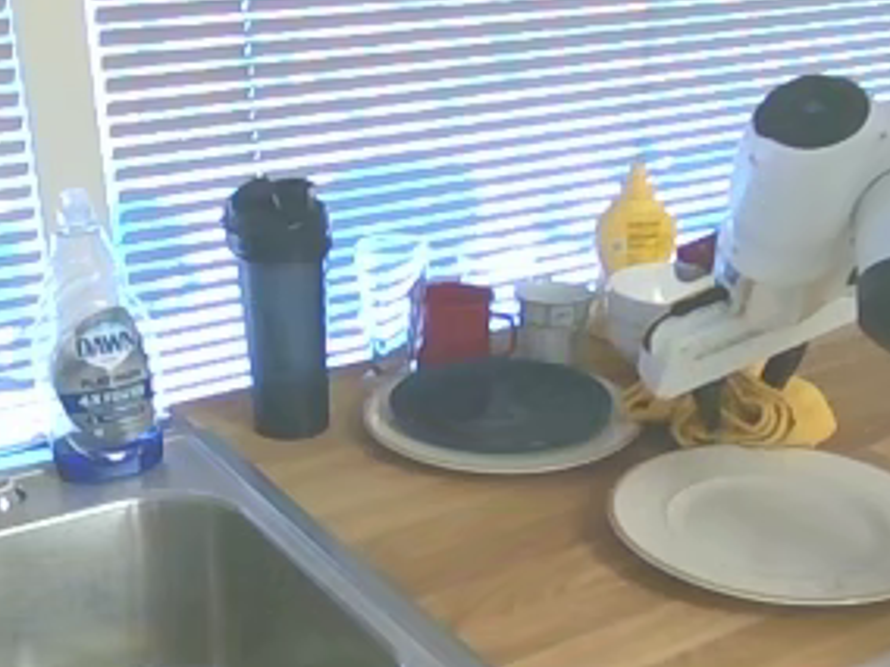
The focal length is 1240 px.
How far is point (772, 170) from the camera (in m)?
0.803
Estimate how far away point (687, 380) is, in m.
0.973
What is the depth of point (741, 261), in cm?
88.3
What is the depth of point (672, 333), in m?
0.932
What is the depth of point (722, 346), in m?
0.957
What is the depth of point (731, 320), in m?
0.932
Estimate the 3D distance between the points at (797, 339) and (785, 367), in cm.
4.9
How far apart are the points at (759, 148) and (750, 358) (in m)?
0.221
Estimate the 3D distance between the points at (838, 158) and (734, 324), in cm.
17.5
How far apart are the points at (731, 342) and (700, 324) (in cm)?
4.4
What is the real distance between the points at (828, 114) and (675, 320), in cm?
18.8
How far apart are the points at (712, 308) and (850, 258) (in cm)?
10.3
